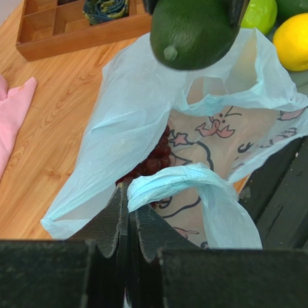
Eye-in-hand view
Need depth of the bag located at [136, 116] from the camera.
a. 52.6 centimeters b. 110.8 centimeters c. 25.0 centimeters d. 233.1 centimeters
c.

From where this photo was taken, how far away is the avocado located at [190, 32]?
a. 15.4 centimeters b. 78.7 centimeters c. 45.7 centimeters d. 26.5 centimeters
a.

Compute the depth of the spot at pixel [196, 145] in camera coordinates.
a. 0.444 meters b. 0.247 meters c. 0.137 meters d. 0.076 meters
a.

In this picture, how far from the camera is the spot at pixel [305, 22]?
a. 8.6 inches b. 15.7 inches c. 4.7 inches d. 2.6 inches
b.

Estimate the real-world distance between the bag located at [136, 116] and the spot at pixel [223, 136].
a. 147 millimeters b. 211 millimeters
b.

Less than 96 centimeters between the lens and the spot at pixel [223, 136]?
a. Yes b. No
a.

